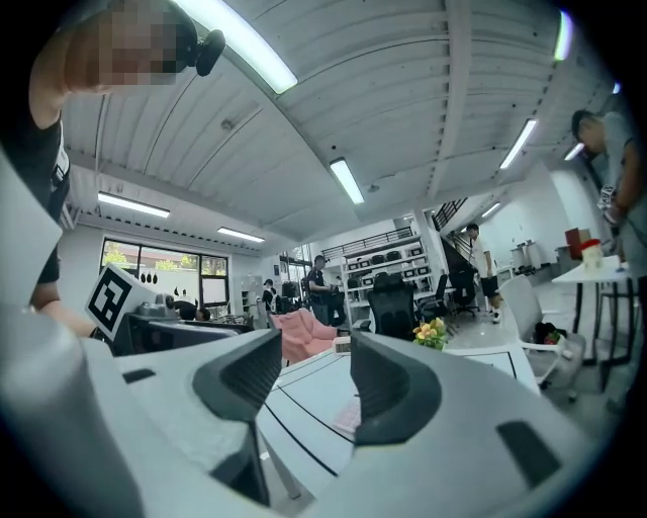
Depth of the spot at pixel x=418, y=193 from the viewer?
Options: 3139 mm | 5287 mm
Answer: 3139 mm
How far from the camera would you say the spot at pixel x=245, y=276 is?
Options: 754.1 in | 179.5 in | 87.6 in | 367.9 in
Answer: 179.5 in
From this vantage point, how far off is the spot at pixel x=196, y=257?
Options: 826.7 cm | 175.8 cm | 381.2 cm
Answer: 381.2 cm
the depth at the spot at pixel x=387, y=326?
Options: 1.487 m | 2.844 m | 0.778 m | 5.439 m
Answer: 1.487 m
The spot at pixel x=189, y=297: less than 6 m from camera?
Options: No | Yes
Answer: Yes
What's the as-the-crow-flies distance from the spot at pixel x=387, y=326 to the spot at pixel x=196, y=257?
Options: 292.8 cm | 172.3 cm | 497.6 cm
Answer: 497.6 cm
